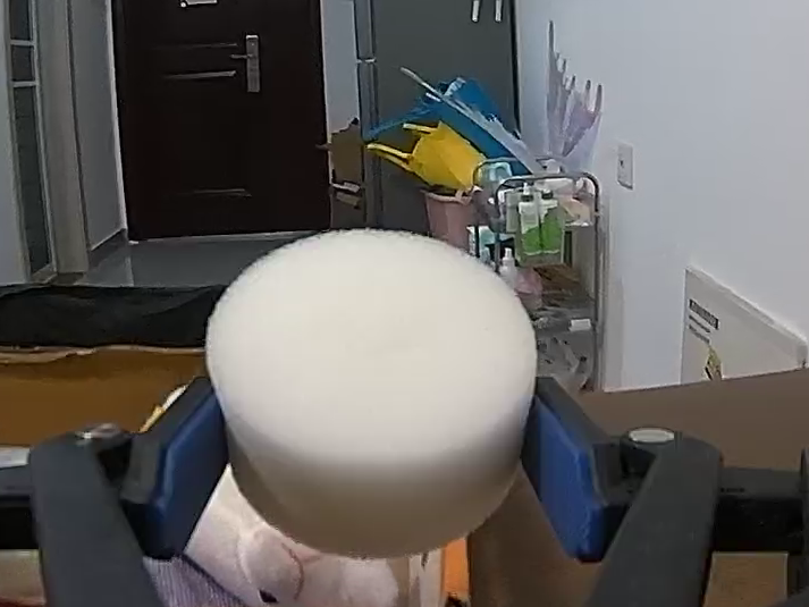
[request] What would you say the width of the round white sponge at (x=370, y=389) is?
[reply] Around 4.8 cm
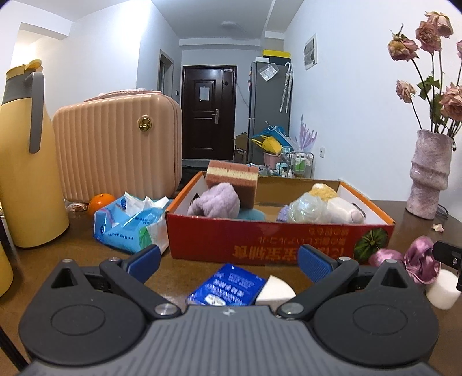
[request] What would you say the width of the lilac plush at (x=215, y=199) is?
[reply] Around 5.7 cm
